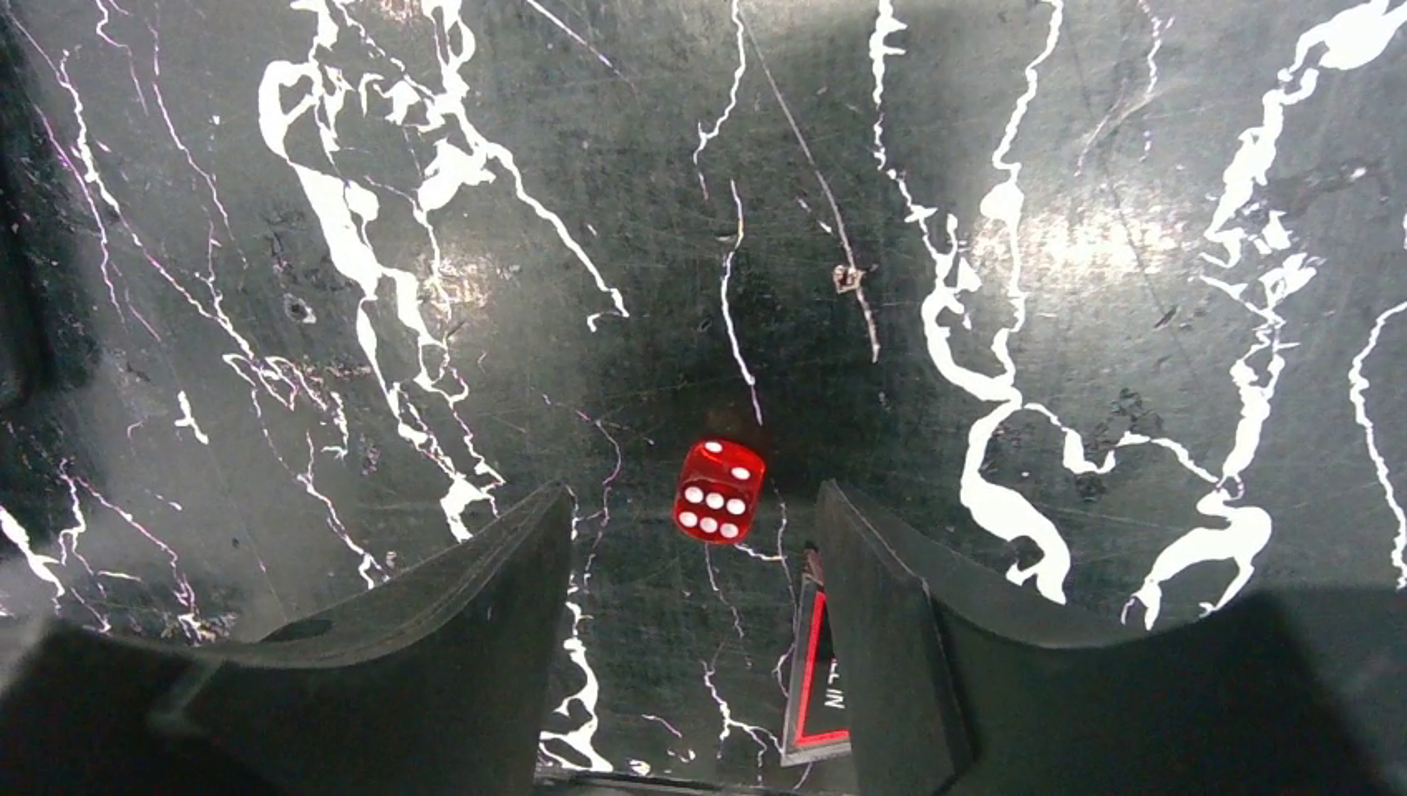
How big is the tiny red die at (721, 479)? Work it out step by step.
Real span ≈ 2.3 cm
Edge pixels: (705, 541), (732, 442)
Span in pixels = √((732 - 705)² + (541 - 442)²) = 103 px
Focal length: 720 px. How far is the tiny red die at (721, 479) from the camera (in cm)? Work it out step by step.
Distance from the camera = focal length · real span / span in pixels = 720 · 2.3 / 103 = 16.1 cm
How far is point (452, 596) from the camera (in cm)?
8.7
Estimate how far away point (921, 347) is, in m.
0.151
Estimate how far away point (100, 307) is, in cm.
18.8
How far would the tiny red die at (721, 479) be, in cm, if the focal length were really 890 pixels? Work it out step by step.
Distance from the camera = focal length · real span / span in pixels = 890 · 2.3 / 103 = 19.9 cm
